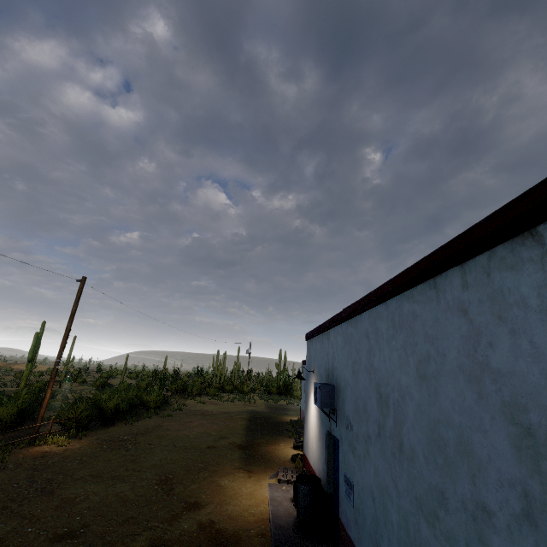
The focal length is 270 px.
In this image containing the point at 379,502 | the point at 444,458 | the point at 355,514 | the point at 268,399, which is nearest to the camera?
the point at 444,458

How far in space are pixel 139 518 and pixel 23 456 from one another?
7338 mm

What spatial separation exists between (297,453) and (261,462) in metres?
1.73

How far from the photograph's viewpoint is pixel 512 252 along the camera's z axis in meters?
2.25

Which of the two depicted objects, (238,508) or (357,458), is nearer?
(357,458)

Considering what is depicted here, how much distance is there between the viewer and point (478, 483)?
2381 millimetres

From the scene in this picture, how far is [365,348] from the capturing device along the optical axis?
516 centimetres

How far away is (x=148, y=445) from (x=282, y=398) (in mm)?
31455

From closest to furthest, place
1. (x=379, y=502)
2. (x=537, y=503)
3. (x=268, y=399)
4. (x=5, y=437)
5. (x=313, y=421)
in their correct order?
(x=537, y=503) < (x=379, y=502) < (x=313, y=421) < (x=5, y=437) < (x=268, y=399)

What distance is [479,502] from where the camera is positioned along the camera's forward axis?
7.70 feet

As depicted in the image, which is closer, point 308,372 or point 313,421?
point 313,421

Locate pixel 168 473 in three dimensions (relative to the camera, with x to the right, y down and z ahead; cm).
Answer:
(-351, 669, 916)

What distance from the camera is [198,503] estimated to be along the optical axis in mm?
7480

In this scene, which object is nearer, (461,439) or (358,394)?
(461,439)

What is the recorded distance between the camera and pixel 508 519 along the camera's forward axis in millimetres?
2076

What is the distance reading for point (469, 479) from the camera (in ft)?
8.13

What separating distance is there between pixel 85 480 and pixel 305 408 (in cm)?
739

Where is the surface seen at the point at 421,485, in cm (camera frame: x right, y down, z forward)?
(170, 244, 314)

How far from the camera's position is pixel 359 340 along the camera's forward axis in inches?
217

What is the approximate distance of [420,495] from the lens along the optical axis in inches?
124

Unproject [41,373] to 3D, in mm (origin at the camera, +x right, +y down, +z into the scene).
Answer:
(-53796, 23084, 63406)

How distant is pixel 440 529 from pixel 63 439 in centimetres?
1536

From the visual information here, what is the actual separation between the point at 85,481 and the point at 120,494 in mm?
1599
